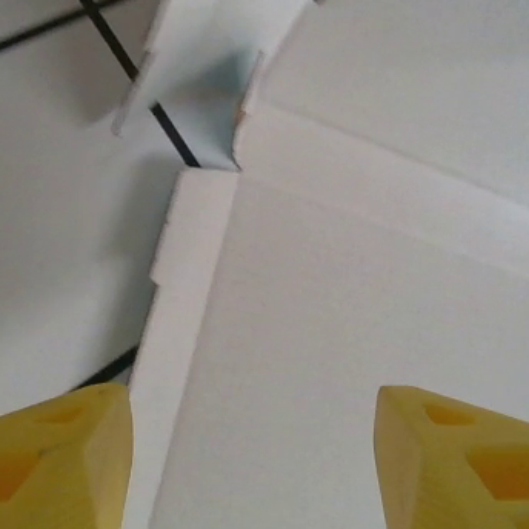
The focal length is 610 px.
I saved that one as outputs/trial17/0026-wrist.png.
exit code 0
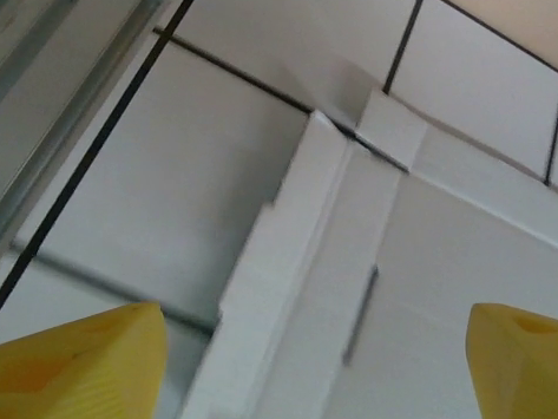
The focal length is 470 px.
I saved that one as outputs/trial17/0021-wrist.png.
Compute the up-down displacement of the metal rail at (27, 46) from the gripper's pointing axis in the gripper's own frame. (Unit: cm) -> 2.8 up
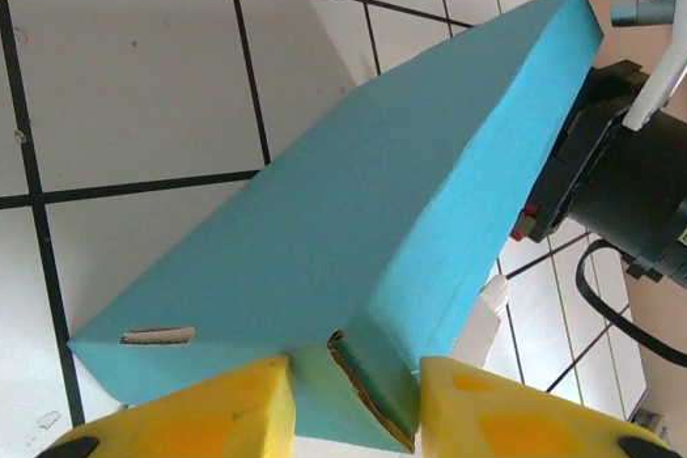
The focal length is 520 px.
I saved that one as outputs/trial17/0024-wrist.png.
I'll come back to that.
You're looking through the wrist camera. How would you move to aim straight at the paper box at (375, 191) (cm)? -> 0.6 to the right / 1.6 up
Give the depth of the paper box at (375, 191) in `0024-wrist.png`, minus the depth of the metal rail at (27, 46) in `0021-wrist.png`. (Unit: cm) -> -5.9
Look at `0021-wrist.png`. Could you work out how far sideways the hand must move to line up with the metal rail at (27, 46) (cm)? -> 11.6 to the left
